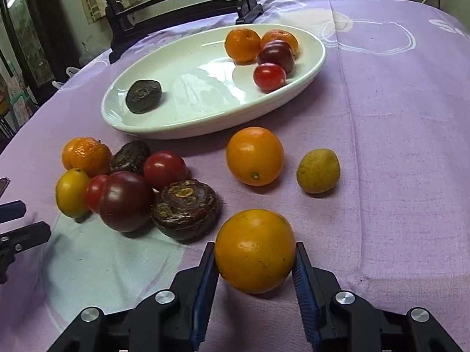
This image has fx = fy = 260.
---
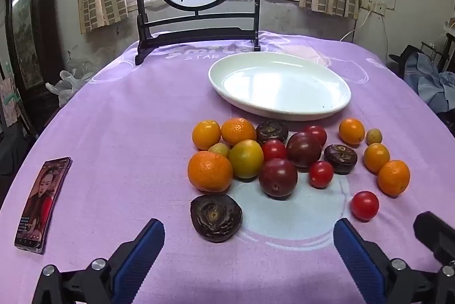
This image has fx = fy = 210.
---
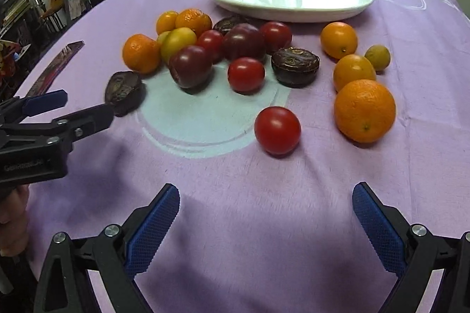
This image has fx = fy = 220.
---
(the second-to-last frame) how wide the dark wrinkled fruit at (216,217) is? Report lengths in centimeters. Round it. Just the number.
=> 5
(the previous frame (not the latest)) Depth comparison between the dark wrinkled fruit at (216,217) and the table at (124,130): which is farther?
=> table
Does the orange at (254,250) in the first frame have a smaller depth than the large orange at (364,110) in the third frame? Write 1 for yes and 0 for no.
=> 1
